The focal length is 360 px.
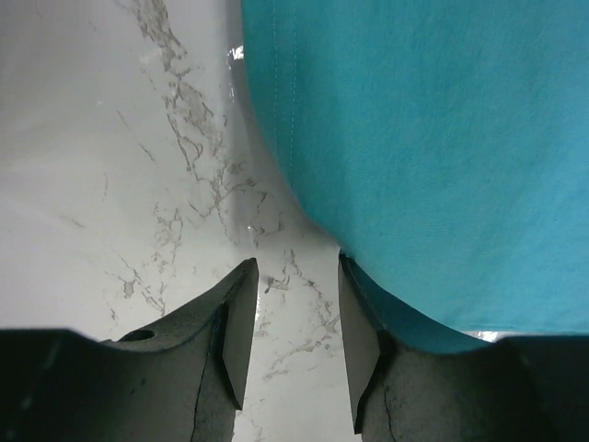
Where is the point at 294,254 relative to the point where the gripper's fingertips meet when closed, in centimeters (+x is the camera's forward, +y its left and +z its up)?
(1.4, 0.1, 0.4)

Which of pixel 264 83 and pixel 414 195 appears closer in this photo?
pixel 264 83

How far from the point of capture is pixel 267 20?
4.39 inches

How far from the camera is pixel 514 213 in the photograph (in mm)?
150

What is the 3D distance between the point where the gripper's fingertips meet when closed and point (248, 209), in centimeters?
3.1

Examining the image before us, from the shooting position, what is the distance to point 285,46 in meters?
0.12

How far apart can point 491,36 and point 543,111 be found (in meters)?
0.04

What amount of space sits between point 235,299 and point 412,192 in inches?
3.26

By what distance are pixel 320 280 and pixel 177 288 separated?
7.0cm

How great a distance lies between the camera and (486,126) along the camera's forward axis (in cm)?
13.1

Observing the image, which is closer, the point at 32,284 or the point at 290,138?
the point at 290,138

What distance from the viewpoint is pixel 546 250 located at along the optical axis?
0.16 meters

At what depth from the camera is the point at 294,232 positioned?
0.16 meters

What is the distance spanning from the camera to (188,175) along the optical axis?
5.66 inches

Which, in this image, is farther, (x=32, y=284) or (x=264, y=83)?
(x=32, y=284)

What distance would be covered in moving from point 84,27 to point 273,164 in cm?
7.7

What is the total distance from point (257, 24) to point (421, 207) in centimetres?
9.1

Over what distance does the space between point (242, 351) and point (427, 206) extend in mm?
91

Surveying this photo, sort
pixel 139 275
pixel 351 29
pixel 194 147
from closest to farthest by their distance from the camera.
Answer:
pixel 351 29, pixel 194 147, pixel 139 275

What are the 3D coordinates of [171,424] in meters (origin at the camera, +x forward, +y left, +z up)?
(0.060, 0.022, -0.034)

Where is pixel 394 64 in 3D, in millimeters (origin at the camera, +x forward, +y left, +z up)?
(120, -32, 53)

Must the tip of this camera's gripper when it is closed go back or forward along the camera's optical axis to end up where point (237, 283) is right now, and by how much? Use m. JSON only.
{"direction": "back", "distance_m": 0.036}

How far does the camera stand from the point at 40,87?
0.13m

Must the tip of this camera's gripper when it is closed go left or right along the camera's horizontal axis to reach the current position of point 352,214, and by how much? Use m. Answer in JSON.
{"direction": "right", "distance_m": 0.023}

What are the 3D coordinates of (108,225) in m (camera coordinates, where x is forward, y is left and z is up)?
(0.156, 0.083, -0.001)

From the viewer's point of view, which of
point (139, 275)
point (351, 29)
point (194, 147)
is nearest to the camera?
point (351, 29)

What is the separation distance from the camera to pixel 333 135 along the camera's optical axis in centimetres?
12.9
